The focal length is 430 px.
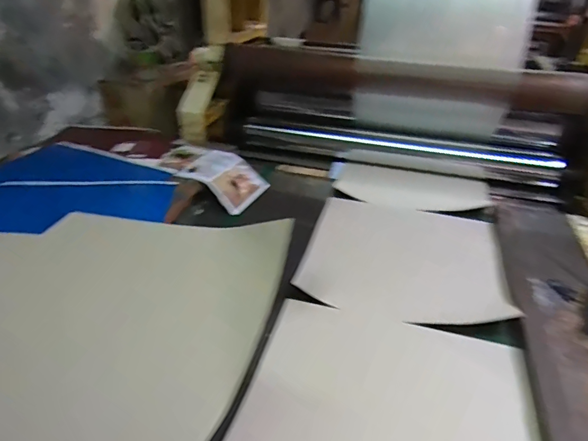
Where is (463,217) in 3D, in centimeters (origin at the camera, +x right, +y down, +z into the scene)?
(47.4, -0.8, 119.4)

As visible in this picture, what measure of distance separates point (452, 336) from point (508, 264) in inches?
11.69

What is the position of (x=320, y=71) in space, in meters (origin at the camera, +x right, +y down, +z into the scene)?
(0.096, -0.537, 1.537)

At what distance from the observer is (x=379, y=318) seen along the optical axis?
822 millimetres

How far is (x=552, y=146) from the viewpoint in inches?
52.44

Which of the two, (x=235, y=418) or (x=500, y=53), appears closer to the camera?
(x=235, y=418)

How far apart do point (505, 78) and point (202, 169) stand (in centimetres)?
86.8

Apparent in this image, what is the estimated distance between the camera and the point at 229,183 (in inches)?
47.89

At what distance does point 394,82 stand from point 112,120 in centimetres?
102.8

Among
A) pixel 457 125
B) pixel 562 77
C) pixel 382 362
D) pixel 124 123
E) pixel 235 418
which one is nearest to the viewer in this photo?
pixel 235 418

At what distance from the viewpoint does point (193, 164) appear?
123.3cm

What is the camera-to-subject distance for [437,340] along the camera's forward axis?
78.9 centimetres

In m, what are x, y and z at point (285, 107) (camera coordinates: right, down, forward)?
(-0.032, -0.409, 1.542)

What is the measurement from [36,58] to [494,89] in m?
1.361

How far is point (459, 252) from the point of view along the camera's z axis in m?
1.021

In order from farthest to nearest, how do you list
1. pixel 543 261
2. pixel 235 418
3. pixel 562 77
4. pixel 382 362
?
pixel 562 77
pixel 543 261
pixel 382 362
pixel 235 418

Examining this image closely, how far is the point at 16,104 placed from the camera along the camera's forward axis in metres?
1.240

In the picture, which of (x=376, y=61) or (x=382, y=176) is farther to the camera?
(x=382, y=176)

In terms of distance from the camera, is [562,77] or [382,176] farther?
[382,176]

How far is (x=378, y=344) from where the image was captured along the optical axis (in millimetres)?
783

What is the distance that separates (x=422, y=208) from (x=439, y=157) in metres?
0.243

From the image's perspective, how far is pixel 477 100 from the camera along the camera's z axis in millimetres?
1224

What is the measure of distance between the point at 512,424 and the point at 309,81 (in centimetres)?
124.4
